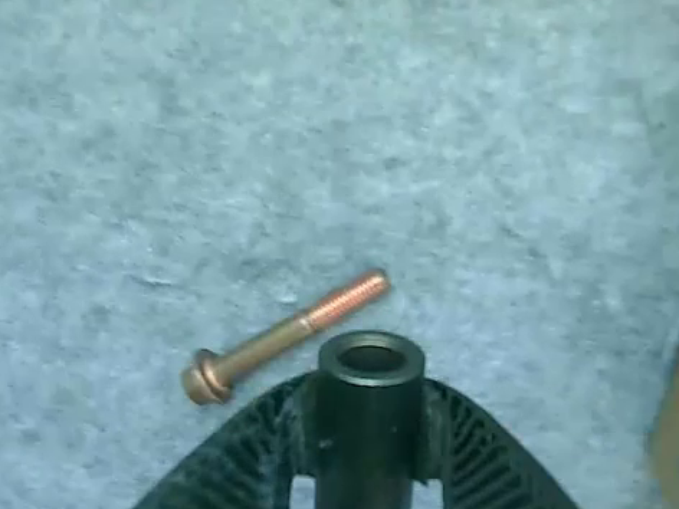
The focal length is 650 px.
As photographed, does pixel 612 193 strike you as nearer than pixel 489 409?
Yes

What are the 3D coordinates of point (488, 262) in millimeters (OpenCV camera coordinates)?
(48, 3, 205)

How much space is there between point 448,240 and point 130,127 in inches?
4.19

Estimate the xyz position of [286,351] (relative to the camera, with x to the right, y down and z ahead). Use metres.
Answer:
(-0.018, 0.033, 0.224)

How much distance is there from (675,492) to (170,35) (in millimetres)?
205

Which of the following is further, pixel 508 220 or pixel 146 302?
pixel 146 302

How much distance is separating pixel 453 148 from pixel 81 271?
0.13 meters

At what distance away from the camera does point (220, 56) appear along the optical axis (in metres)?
0.20

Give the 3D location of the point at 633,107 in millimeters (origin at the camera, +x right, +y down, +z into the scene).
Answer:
(87, -44, 187)

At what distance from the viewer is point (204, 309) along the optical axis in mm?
224

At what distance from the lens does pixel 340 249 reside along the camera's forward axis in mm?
212

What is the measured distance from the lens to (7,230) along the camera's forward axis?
0.751ft

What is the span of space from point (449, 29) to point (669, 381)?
0.13 metres

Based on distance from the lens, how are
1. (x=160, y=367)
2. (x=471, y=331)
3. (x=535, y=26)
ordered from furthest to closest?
(x=160, y=367) > (x=471, y=331) > (x=535, y=26)

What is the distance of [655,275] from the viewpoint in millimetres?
197

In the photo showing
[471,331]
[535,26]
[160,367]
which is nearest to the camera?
[535,26]

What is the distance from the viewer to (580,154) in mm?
192

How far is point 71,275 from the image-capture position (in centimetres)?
22.9

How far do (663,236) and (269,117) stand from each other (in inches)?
5.04

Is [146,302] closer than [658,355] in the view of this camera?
No

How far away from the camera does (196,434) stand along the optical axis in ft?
0.78

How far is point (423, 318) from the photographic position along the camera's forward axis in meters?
0.21

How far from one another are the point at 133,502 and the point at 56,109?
0.14 m
